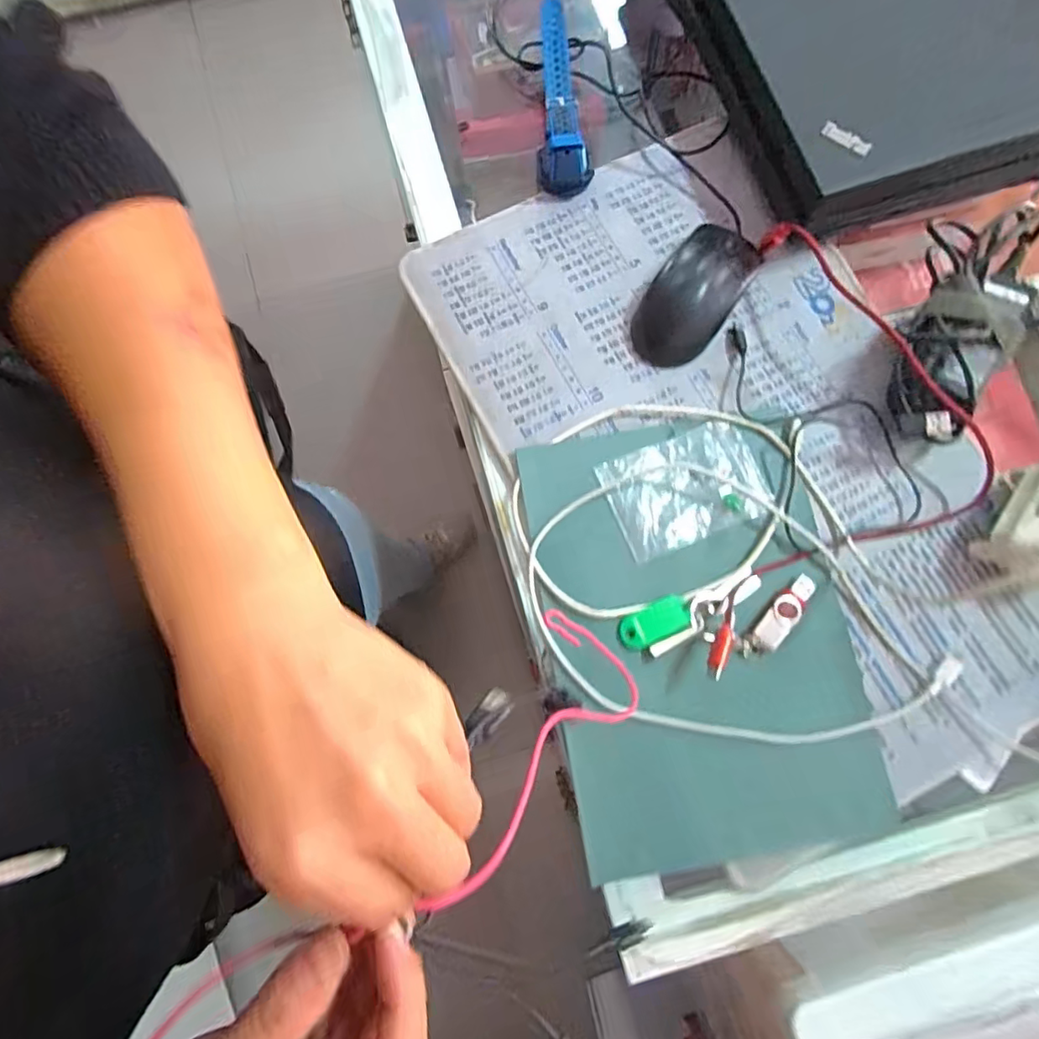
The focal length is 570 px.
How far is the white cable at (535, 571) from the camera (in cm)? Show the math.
Opposite edges: (575, 424), (833, 740)
Real size ≈ 26.1 cm
Apparent size = √((833 - 575)² + (740 - 424)²) = 408 px
Depth = focal length · real size / apparent size = 570 · 26.1 / 408 = 36.5 cm
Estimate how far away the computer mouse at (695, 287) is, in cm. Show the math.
Opposite edges: (735, 231), (643, 363)
Real size ≈ 11.3 cm
Apparent size = √((735 - 643)² + (363 - 231)²) = 161 px
Depth = focal length · real size / apparent size = 570 · 11.3 / 161 = 40.0 cm
